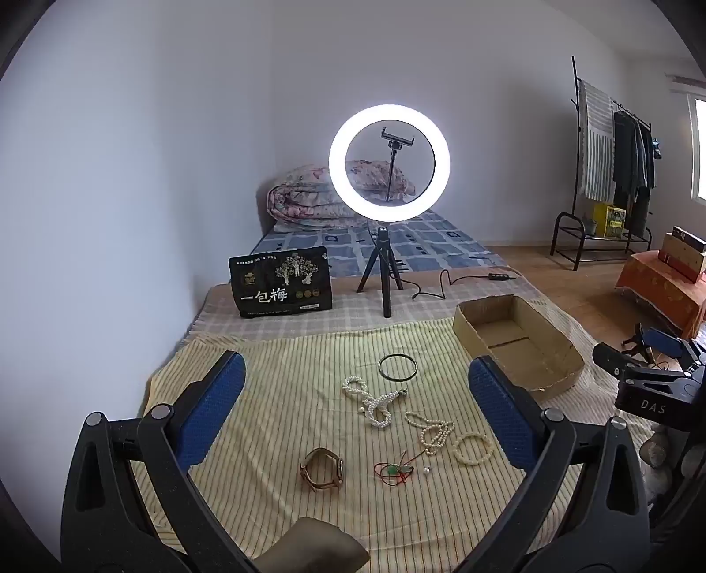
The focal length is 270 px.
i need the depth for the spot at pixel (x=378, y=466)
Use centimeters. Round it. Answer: Depth: 29cm.
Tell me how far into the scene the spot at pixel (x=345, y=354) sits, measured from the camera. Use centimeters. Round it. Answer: The depth is 50cm.
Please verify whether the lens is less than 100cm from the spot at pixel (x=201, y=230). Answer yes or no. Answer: yes
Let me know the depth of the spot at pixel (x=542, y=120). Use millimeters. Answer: About 1518mm.
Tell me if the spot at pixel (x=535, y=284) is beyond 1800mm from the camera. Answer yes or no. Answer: no
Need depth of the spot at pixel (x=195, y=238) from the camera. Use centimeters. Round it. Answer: Close to 65cm.
